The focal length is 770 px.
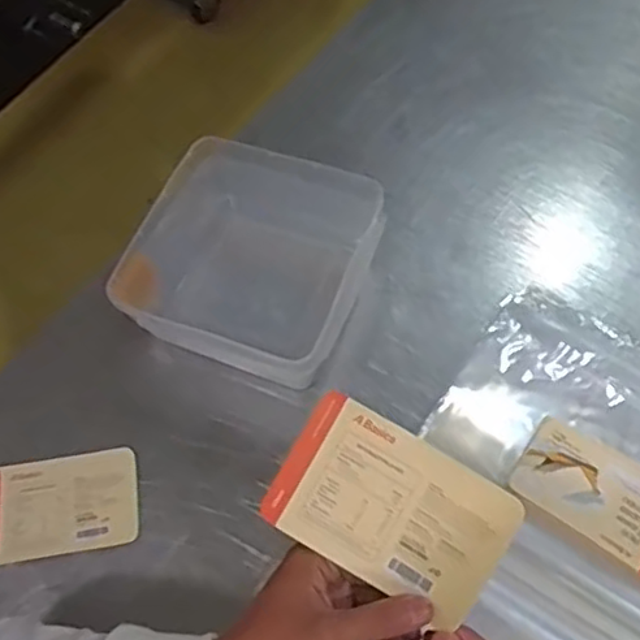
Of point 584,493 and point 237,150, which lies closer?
point 584,493

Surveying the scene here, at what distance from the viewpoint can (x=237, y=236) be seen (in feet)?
2.446

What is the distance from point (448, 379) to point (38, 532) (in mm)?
373

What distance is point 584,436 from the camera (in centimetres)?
65.3

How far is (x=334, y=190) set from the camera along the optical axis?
710mm

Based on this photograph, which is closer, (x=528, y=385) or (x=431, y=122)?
(x=528, y=385)

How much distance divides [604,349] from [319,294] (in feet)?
0.881

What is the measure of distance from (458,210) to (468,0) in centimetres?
36.3

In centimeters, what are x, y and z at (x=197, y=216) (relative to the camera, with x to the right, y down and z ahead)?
(-11.8, -9.9, 74.4)

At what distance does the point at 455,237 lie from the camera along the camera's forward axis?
79.1cm

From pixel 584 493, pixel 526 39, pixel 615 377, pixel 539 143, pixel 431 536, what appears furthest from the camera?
pixel 526 39

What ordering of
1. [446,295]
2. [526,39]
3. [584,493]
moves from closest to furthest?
1. [584,493]
2. [446,295]
3. [526,39]

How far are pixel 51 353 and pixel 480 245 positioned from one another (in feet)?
1.426

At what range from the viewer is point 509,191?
0.808m

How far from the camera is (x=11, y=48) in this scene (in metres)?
1.090

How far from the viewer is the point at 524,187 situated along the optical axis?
81.2 cm

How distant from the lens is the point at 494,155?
0.839 meters

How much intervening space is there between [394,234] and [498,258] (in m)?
0.111

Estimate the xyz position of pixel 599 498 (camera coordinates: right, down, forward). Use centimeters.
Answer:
(22.7, 14.6, 61.4)

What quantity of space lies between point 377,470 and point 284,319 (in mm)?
300

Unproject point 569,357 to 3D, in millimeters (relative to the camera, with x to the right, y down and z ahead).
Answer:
(226, 34, 689)

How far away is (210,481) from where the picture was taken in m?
0.658
